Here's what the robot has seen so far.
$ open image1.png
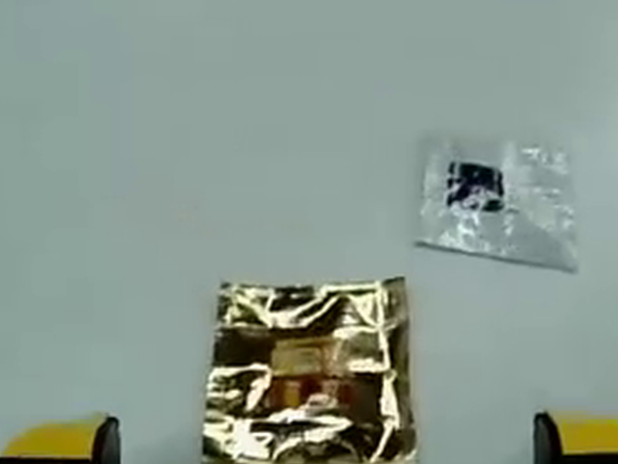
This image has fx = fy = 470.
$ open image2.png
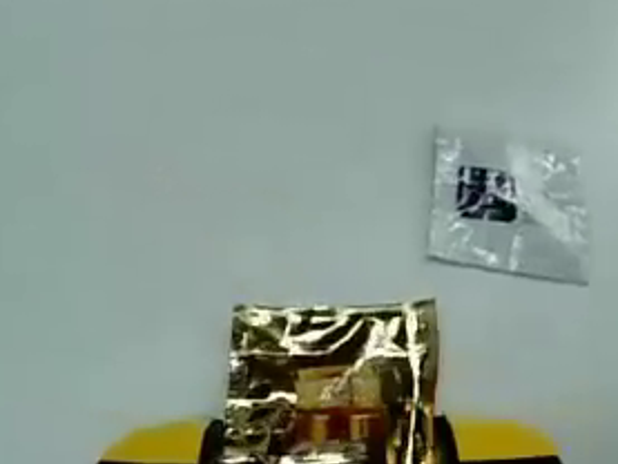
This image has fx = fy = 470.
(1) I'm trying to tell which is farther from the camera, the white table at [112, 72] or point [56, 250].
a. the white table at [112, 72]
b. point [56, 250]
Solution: a
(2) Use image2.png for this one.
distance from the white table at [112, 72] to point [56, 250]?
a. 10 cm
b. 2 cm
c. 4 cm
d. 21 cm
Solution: a
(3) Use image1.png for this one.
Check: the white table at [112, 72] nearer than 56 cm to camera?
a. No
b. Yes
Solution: b
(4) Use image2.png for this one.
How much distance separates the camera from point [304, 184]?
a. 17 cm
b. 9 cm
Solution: a
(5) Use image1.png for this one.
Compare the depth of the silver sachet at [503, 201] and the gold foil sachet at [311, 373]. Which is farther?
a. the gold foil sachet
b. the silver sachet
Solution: b
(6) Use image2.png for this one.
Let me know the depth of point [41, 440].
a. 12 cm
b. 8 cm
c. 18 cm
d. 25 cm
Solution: a
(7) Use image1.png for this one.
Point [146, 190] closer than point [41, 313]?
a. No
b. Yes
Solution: a
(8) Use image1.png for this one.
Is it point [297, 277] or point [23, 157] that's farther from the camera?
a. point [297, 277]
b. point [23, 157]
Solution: b
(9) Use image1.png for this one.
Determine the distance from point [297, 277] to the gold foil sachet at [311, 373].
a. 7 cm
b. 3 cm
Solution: b
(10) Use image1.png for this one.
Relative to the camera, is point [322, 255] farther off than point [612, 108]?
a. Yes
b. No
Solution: b
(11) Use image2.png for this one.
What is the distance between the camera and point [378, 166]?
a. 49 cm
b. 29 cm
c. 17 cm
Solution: c
